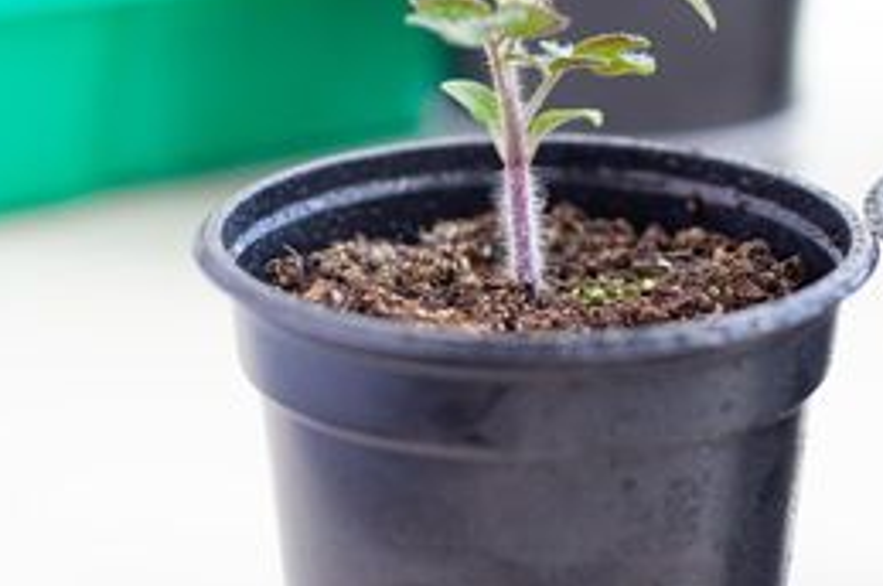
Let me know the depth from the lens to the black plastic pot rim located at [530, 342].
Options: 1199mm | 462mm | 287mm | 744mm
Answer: 462mm
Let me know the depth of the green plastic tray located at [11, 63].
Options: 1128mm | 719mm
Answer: 719mm
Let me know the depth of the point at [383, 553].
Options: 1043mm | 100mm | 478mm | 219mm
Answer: 478mm
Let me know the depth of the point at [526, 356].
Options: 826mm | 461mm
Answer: 461mm
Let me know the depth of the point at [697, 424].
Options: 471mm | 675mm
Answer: 471mm
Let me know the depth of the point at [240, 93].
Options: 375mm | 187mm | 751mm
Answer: 751mm
